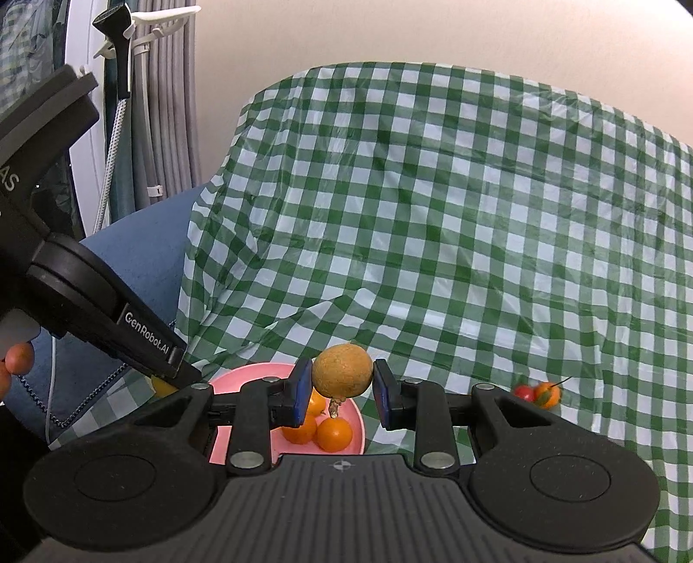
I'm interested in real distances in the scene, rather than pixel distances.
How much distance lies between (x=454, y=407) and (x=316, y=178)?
571 millimetres

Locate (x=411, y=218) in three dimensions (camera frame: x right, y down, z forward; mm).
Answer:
(119, -125, 553)

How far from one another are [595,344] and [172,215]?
720mm

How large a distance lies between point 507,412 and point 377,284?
49.0cm

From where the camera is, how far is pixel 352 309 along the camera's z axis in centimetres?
52.9

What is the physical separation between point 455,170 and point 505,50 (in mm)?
360

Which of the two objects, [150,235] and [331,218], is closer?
[150,235]

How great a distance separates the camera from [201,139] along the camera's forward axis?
3.121 feet

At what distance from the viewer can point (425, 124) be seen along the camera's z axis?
54.1 centimetres

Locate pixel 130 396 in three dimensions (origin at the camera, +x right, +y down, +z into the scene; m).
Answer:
(-0.253, 0.127, 0.308)

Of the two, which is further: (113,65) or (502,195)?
(113,65)

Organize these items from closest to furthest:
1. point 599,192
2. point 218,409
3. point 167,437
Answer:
1. point 167,437
2. point 218,409
3. point 599,192

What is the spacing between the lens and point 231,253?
0.518m

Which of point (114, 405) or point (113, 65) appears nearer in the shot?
point (114, 405)

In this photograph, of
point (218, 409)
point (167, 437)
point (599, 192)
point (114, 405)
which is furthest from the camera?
point (599, 192)

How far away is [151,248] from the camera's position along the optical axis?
15.65 inches

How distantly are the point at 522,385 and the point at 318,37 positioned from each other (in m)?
0.886

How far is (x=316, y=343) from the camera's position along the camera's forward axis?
468 millimetres

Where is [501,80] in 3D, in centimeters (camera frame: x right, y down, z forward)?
(30.8, -40.9, 47.9)

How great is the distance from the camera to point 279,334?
471 millimetres

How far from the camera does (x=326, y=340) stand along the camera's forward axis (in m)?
0.475

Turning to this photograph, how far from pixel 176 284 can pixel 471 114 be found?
0.585m

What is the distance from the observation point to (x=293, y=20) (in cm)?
63.9
